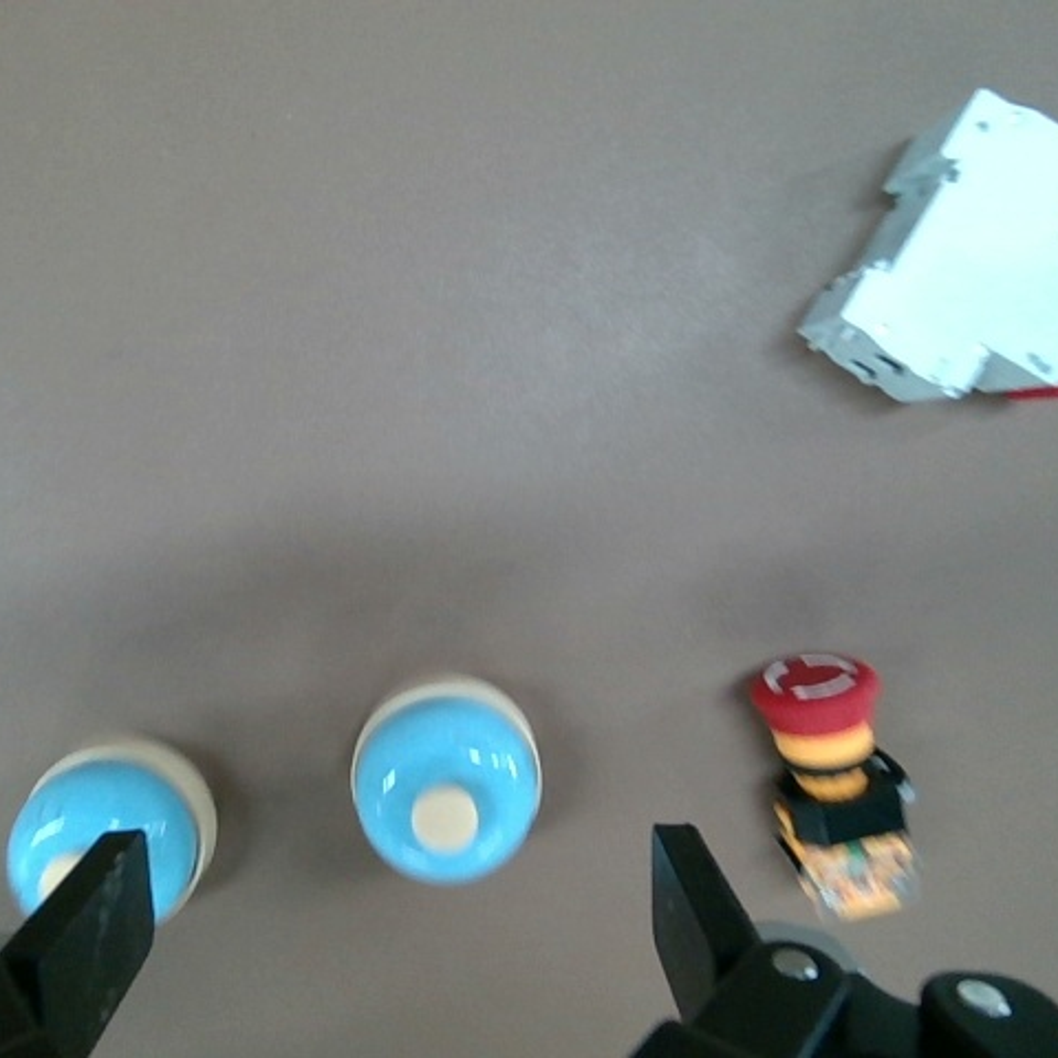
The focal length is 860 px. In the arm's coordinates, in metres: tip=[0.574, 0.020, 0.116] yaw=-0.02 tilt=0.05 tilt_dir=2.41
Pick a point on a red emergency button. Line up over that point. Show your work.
Red emergency button: pixel (807, 693)
Where the gripper would land: (433, 686)
Gap right in the picture ≈ 0.116 m
Gap up in the picture ≈ 0.001 m
Picture right, in the arm's axes = (cos(yaw), sin(yaw)) = (cos(-0.02), sin(-0.02)) = (1.000, -0.020)
Picture up, in the arm's axes = (-sin(yaw), cos(yaw)) = (0.020, 1.000)
Move = gap right * picture right + gap up * picture up = 0.116 * (1.000, -0.020) + 0.001 * (0.020, 1.000) = (0.116, -0.001) m
New position = tip + move = (0.574, 0.020) + (0.116, -0.001) = (0.690, 0.019) m
Length of the move = sqrt(0.116^2 + (-0.001)^2) = 0.116 m
Lined up already (within 0.02 m)? 0.116 >= 0.02, so no
